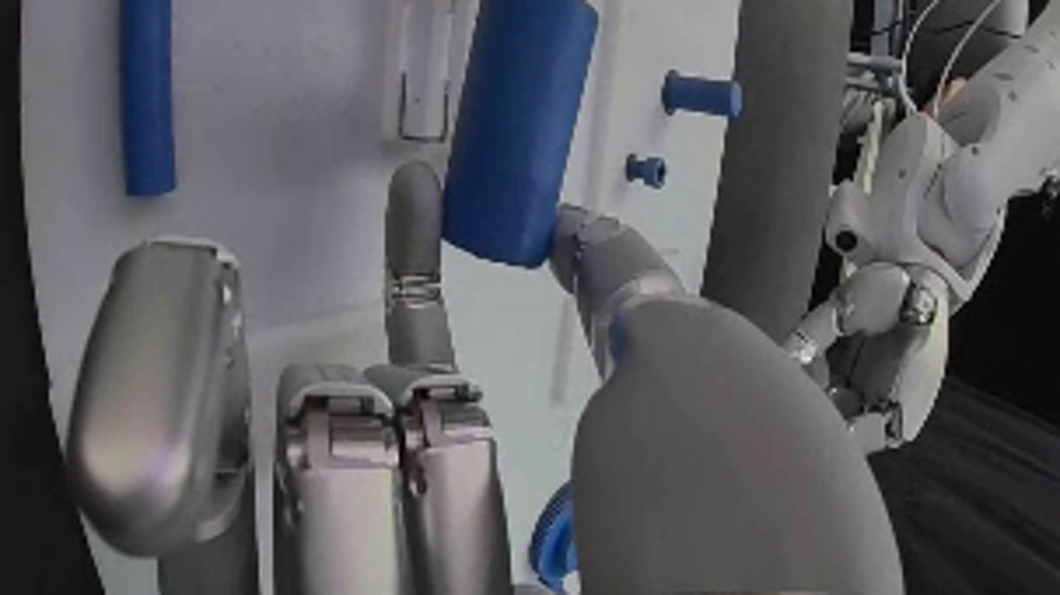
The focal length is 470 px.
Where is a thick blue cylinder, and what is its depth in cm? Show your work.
Location: (519, 117)
Opposite edges: (460, 105), (573, 129)
Span in pixels = sqrt((573 - 460)**2 + (129 - 105)**2) = 116 px
True span ~ 3.0 cm
Distance = focal length * true span / span in pixels = 470 * 3.0 / 116 = 12.2 cm
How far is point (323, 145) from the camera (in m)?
0.143
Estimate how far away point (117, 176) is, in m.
0.102
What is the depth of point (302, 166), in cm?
14.0
